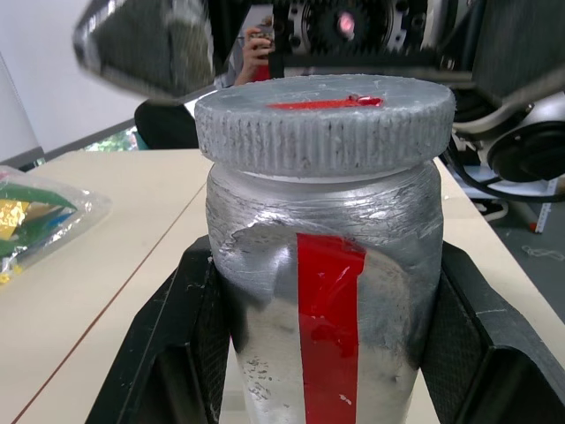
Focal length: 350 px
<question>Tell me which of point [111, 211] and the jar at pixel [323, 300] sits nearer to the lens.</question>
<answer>the jar at pixel [323, 300]</answer>
